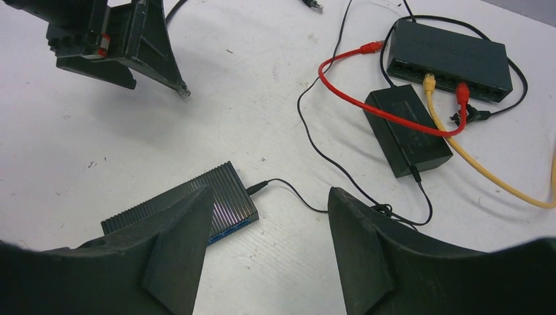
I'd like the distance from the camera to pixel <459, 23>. It's 46.5cm away.
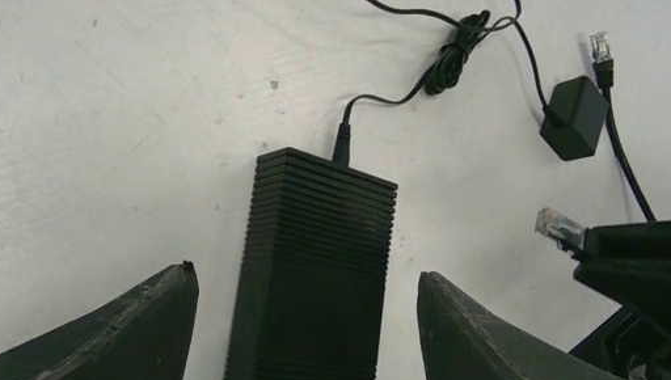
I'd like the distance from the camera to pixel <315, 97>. It's 29.5cm away.
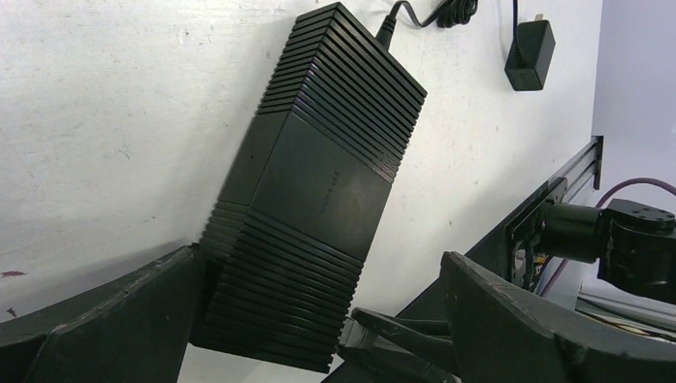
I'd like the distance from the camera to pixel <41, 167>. It's 12.1cm away.
